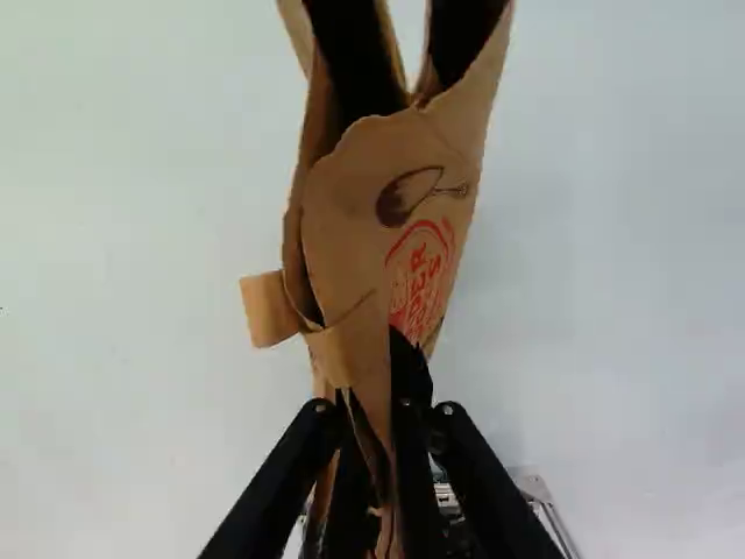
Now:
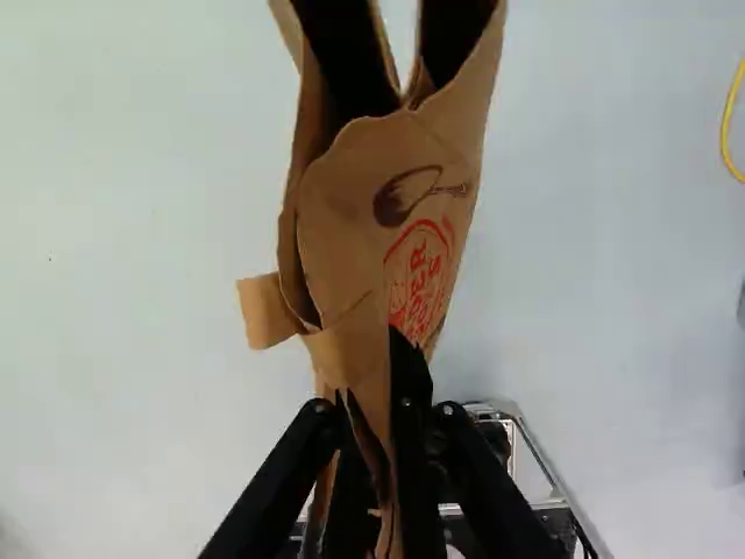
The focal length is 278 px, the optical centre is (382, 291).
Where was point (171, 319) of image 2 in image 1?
[139, 378]
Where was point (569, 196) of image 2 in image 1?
[612, 239]
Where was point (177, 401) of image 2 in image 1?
[151, 464]
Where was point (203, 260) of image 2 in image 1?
[172, 312]
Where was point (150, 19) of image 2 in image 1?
[99, 28]
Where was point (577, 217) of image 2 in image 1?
[620, 263]
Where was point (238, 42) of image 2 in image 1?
[204, 54]
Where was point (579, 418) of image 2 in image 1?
[610, 485]
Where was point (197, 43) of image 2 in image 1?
[155, 56]
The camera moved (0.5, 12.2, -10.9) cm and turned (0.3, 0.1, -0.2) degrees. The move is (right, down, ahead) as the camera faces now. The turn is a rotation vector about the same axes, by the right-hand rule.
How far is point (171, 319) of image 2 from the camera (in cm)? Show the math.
In image 1: (139, 378)
Lens distortion: small
Corrected for the turn = (139, 378) rotated by (-0.3, -0.1, 0.2) degrees = (137, 379)
Disparity in y = 379 − 319 = 60 px
Pixels from centre = 379 − 291 = 88 px
Depth = (focal length × move down − pixels from centre × move ahead) / disparity = (278 × 12.2 − 88 × (-10.9)) / 60 = (3391.6 − (-959.2)) / 60 = 4350.8 / 60 = 72.5 cm
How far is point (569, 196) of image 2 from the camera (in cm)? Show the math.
In image 1: (612, 239)
Lens distortion: small
Corrected for the turn = (612, 239) rotated by (-0.3, -0.1, 0.2) degrees = (611, 241)
Disparity in y = 241 − 196 = 45 px
Pixels from centre = 241 − 291 = -50 px
Depth = (focal length × move down − pixels from centre × move ahead) / disparity = (278 × 12.2 − (-50) × (-10.9)) / 45 = (3391.6 − 545) / 45 = 2846.6 / 45 = 63.3 cm
